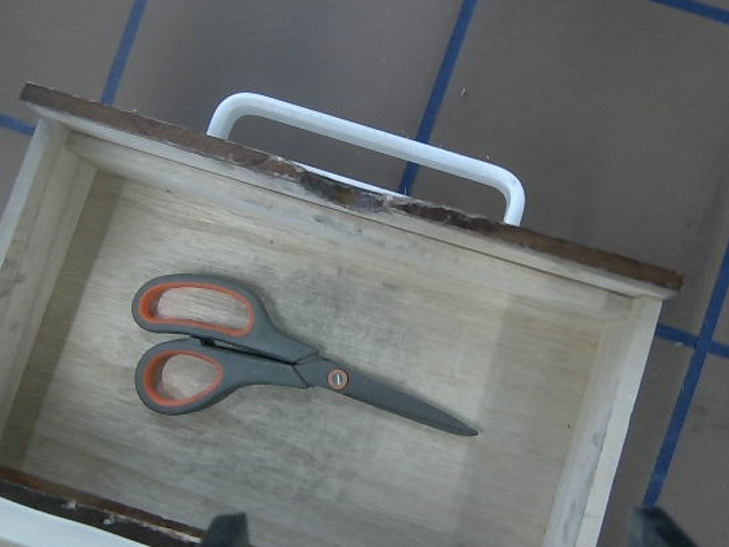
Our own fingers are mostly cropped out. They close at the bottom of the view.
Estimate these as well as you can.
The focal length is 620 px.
### Is the scissors located at <264, 359> leftward or rightward of the gripper?
A) left B) right
A

### Would the hand remain short of the scissors located at <264, 359> following a 30 cm forward move along its axis?
A) Yes B) No
B

### To get my fingers lined up with the drawer located at <358, 197>, which way and how far do I move sideways?
A) 3 cm left B) 3 cm right
A

### Operator here: in the gripper camera, should I jog up or down to aim at the drawer located at <358, 197>?
A) up B) down
A

### Along the gripper's axis, how far is the drawer located at <358, 197> ahead of the jaws?
A) 16 cm B) 5 cm C) 9 cm
A

